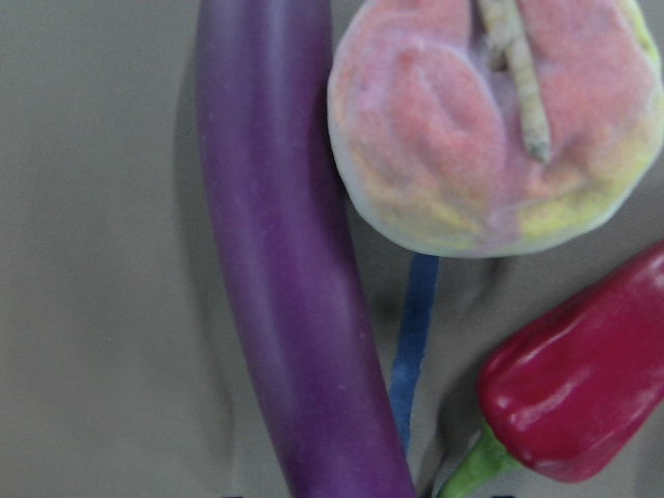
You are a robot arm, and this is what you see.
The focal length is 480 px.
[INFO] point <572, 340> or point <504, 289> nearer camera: point <572, 340>
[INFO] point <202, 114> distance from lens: 13.3 cm
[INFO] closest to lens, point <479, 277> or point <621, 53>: point <621, 53>
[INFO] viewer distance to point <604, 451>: 13.3 cm
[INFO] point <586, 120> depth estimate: 9.8 cm
